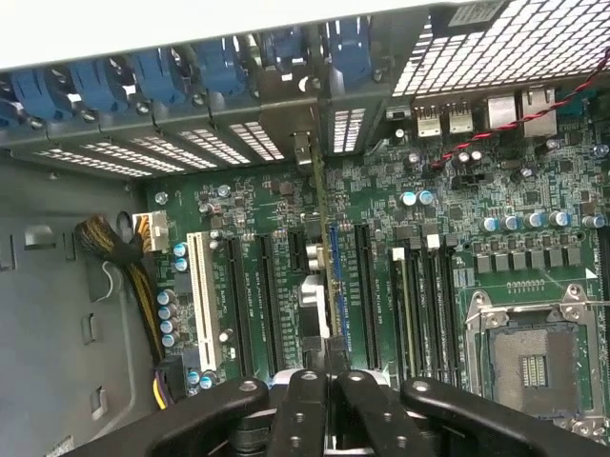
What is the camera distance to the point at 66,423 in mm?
166

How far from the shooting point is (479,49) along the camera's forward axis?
14.5 cm

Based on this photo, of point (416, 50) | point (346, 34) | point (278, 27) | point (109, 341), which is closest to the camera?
point (278, 27)

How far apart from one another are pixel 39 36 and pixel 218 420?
0.102 meters

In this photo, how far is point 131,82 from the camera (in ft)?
0.416

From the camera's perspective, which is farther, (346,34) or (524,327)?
(524,327)

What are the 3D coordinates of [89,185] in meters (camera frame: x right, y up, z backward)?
(-0.114, 0.026, -0.198)

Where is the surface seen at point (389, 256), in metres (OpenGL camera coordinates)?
(0.053, -0.014, -0.232)

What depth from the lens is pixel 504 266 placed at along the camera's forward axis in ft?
0.722

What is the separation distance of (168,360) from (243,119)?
0.172 meters

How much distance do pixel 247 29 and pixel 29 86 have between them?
0.264 ft

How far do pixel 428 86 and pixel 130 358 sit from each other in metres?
0.223

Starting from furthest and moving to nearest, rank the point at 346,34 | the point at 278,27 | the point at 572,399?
the point at 572,399 > the point at 346,34 > the point at 278,27

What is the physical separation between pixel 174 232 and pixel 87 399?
0.343ft

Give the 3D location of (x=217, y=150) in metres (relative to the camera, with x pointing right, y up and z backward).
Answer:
(-0.043, 0.041, -0.186)

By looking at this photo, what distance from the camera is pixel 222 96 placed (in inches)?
5.02

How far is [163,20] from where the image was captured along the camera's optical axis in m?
0.087

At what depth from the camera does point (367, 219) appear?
233 millimetres

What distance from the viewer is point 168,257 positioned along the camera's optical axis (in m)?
0.243

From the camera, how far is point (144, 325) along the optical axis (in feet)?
0.780

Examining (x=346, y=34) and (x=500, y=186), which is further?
(x=500, y=186)

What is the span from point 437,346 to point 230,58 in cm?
19.9

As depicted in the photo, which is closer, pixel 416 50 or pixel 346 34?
pixel 346 34
